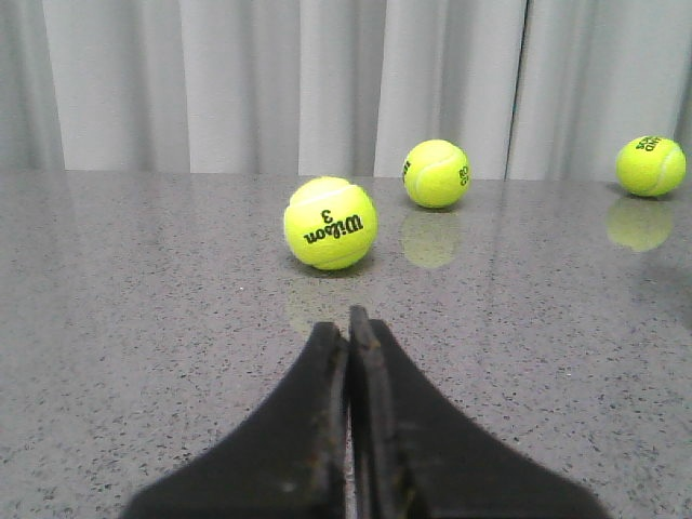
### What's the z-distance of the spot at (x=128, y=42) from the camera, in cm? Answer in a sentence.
The spot at (x=128, y=42) lies at roughly 64.1 centimetres from the camera.

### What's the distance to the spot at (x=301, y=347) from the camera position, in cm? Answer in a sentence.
Looking through the camera, the spot at (x=301, y=347) is about 30.7 centimetres away.

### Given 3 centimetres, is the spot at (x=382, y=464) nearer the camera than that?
no

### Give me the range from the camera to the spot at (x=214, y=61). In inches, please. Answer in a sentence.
Measured from the camera, the spot at (x=214, y=61) is 24.9 inches away.

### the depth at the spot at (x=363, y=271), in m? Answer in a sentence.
The camera sees the spot at (x=363, y=271) at a depth of 0.408 metres.

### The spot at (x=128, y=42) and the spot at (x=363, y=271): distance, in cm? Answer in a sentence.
The real-world distance between the spot at (x=128, y=42) and the spot at (x=363, y=271) is approximately 44.4 centimetres.

